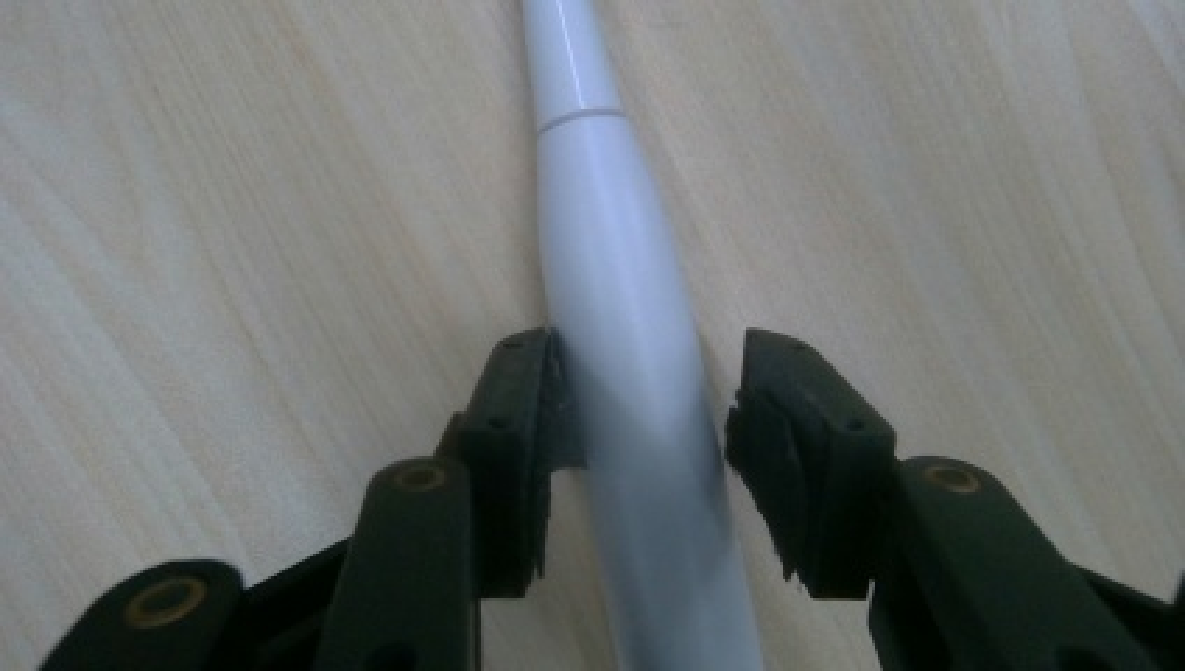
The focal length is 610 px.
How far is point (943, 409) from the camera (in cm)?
12.8
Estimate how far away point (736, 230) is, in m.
0.12
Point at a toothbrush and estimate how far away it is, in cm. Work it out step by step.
Position in the image: (619, 306)
Endpoints: (561, 350), (692, 324)
Size in the image = √((692 - 561)² + (350 - 324)²) = 134 px
Actual size ≈ 2.1 cm
Distance = focal length · actual size / size in the image = 610 · 2.1 / 134 = 9.6 cm
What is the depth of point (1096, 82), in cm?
12.7
